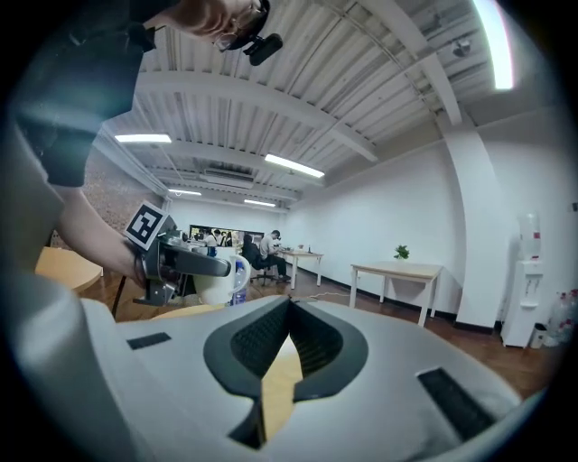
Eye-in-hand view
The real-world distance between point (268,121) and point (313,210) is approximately 2.84 metres.
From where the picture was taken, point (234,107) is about 1.62 metres away.
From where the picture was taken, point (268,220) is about 5.92 metres away.
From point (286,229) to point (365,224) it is 3.66 metres.
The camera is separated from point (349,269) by 2.81 metres.
